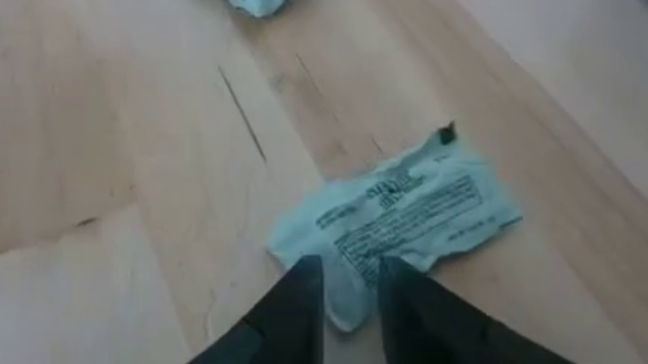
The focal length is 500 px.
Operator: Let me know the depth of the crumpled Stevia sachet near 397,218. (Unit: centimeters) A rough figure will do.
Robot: Around 12 centimeters.
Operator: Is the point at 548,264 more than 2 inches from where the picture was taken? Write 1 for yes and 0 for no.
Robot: 1
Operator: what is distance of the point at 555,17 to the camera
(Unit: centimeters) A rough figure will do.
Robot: 17 centimeters from the camera.
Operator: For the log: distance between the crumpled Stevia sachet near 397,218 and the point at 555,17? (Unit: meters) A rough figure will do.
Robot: Somewhere around 0.10 meters.
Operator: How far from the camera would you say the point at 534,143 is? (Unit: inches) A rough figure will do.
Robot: About 5 inches from the camera.
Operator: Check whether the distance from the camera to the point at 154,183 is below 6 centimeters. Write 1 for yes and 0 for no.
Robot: 0
